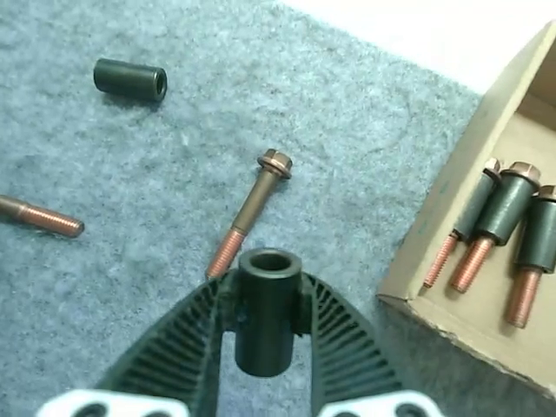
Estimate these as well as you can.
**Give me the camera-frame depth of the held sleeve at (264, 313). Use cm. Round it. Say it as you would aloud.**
twelve centimetres

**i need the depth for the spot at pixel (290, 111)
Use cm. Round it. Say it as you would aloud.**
twenty-two centimetres

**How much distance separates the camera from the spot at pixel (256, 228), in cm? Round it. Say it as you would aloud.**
twenty-one centimetres

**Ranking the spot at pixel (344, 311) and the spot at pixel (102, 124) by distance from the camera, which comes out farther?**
the spot at pixel (102, 124)

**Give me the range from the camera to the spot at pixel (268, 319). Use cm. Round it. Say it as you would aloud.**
twelve centimetres

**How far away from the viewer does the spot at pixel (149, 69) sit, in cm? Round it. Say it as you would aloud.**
twenty-one centimetres

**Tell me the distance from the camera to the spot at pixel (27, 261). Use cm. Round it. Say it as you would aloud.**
twenty centimetres

